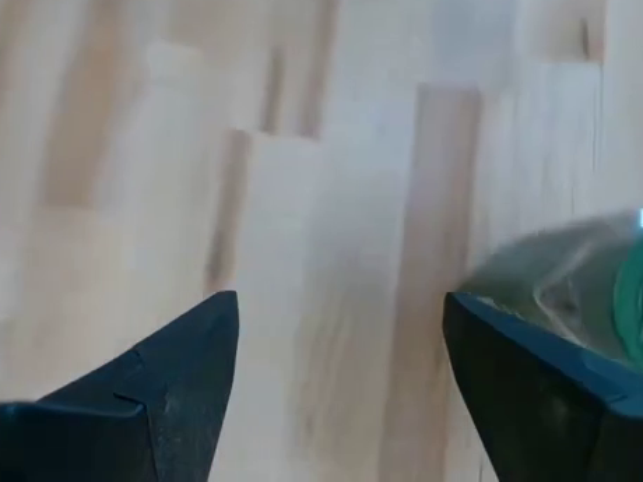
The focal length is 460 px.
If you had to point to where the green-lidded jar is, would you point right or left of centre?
right
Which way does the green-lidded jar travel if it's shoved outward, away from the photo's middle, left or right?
right
